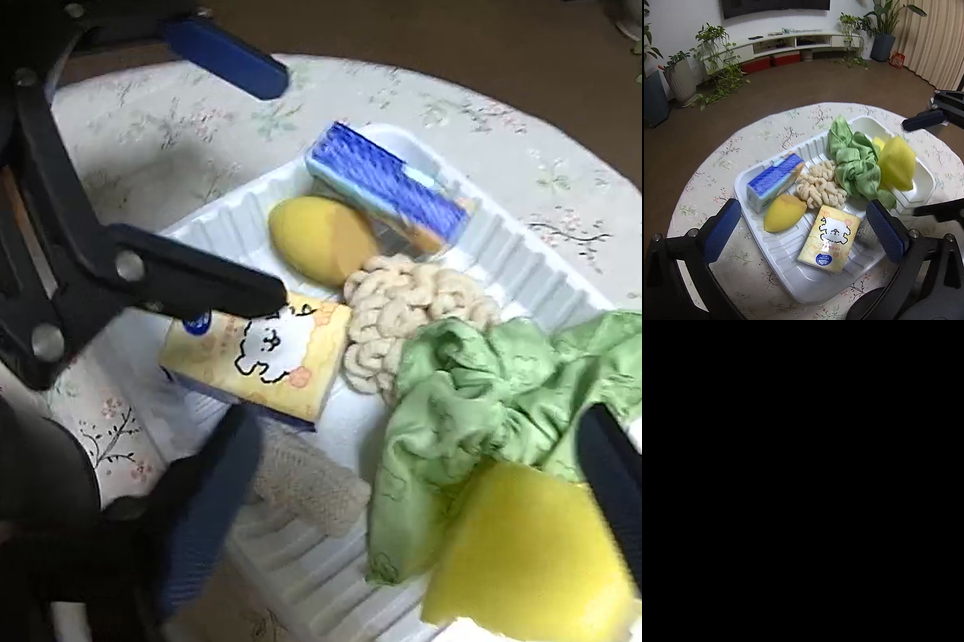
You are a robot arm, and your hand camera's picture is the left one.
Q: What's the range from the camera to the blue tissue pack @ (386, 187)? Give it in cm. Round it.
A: It's 21 cm away.
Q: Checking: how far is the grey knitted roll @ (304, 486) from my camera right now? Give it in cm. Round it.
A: 18 cm, roughly.
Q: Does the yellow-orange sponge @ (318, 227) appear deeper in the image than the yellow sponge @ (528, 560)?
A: yes
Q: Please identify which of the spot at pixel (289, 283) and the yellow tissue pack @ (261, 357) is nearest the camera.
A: Closer: the yellow tissue pack @ (261, 357)
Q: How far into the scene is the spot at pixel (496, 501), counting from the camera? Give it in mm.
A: Roughly 143 mm from the viewpoint.
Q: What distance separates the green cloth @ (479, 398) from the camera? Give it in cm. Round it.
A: Its depth is about 16 cm.
